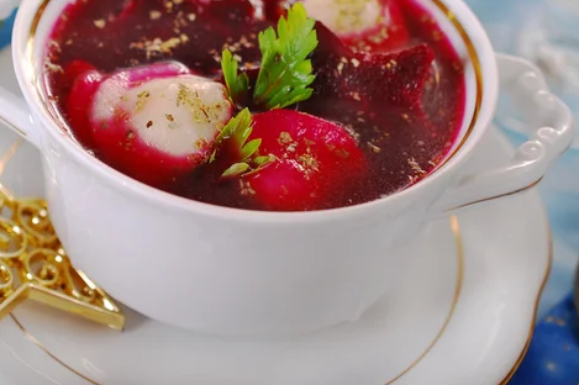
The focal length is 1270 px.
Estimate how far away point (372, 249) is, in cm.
30.1
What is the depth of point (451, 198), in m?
0.309
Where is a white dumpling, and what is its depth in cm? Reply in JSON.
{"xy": [167, 111], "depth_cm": 30.4}
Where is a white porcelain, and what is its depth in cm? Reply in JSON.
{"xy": [209, 237], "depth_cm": 28.6}
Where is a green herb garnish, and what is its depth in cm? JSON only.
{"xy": [278, 63], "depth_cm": 31.8}
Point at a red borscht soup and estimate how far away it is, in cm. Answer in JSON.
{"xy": [256, 78], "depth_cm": 32.8}
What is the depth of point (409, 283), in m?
0.341
